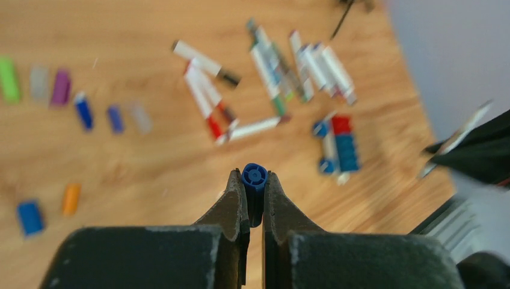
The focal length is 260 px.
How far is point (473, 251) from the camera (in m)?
0.629
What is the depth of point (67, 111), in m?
0.280
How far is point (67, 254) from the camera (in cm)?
3.3
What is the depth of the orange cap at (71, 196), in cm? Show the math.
Real size ~ 3.1 cm
Endpoints: (67, 215), (74, 184)
Size in pixels = sqrt((74 - 67)**2 + (215 - 184)**2) = 32 px
Depth = focal length * real size / size in pixels = 260 * 3.1 / 32 = 25.2 cm
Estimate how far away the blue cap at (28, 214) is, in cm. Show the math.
Real size ~ 3.1 cm
Endpoints: (24, 201), (35, 233)
Size in pixels = sqrt((35 - 24)**2 + (233 - 201)**2) = 34 px
Depth = focal length * real size / size in pixels = 260 * 3.1 / 34 = 23.7 cm
